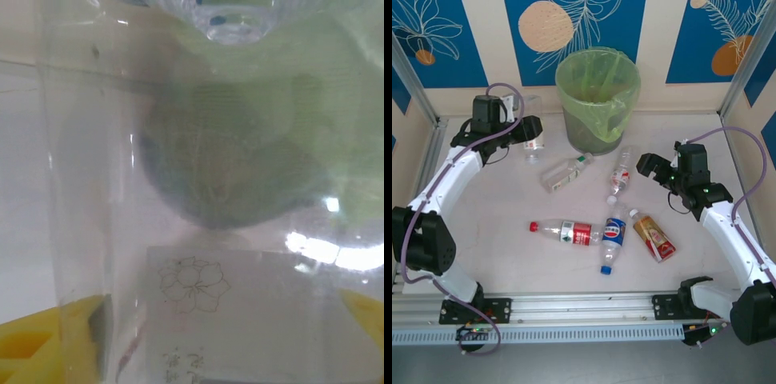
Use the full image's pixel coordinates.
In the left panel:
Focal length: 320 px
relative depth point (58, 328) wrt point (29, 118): -28.0 cm
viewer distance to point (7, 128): 33.7 cm
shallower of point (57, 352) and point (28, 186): point (57, 352)
